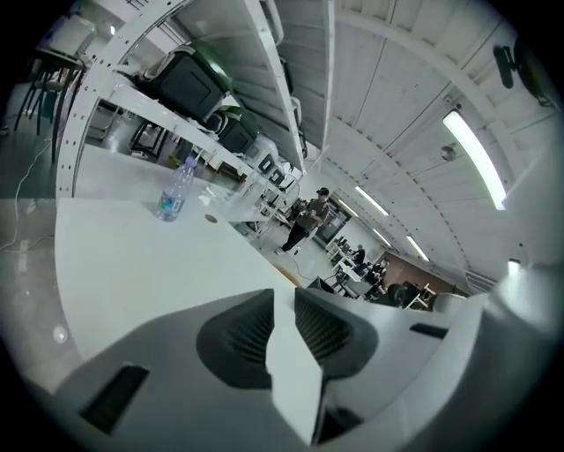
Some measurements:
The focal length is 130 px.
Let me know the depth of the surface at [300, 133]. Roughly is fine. About 115 cm
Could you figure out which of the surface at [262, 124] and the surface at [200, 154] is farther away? The surface at [200, 154]
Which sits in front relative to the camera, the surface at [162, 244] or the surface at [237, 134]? The surface at [162, 244]
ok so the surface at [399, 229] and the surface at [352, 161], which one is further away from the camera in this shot The surface at [399, 229]
